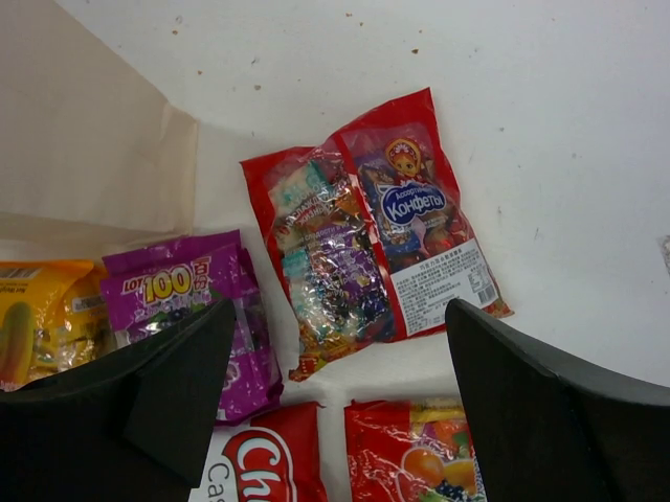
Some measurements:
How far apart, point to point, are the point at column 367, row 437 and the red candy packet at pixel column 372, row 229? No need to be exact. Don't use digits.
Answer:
One hundred ninety millimetres
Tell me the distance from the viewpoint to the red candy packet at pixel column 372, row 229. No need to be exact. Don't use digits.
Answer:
Three hundred forty-four millimetres
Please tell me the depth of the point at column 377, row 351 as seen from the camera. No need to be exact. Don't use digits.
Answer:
Four hundred fifteen millimetres
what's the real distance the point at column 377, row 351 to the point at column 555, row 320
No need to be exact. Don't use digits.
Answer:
One hundred seventy-nine millimetres
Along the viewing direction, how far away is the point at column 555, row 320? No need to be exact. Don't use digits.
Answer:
Four hundred six millimetres
